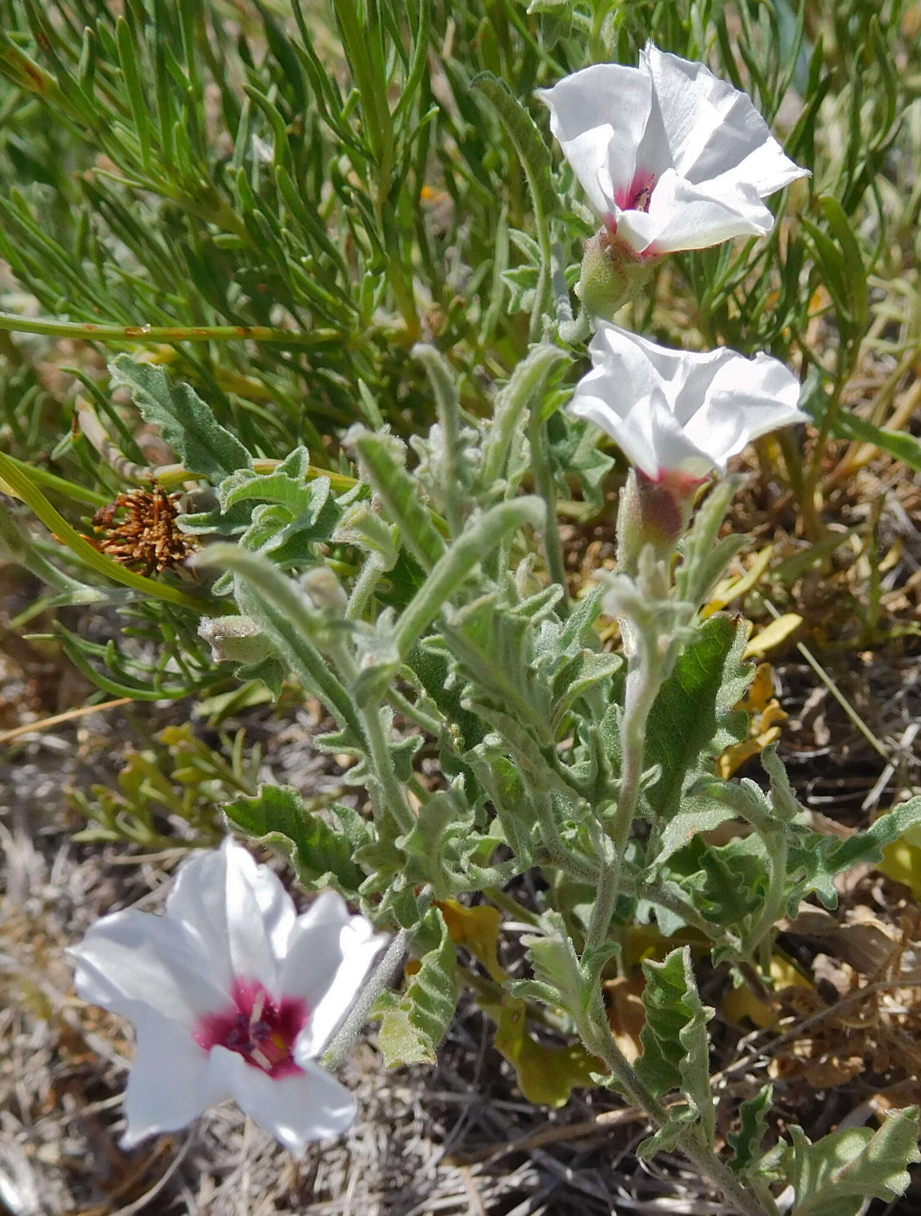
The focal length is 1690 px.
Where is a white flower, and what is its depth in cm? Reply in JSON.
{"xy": [230, 997], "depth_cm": 16.9}
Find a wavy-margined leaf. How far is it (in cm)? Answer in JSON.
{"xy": [675, 1046], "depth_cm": 19.0}
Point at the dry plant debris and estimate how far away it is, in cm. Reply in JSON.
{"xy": [142, 530], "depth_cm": 21.2}
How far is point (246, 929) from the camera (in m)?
0.167
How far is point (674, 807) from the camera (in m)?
0.189
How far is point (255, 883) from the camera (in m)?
0.167
